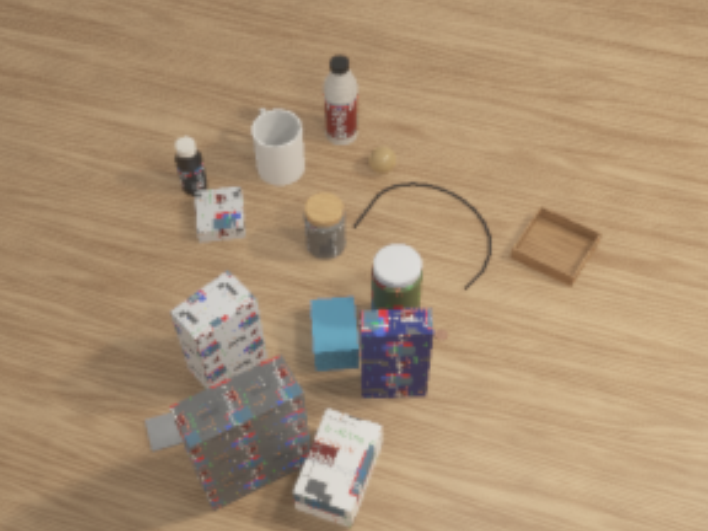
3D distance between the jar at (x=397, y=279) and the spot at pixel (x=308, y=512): 33 cm
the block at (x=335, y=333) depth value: 136 cm
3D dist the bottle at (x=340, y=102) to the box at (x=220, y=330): 47 cm
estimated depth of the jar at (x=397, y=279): 129 cm
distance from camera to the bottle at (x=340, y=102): 155 cm
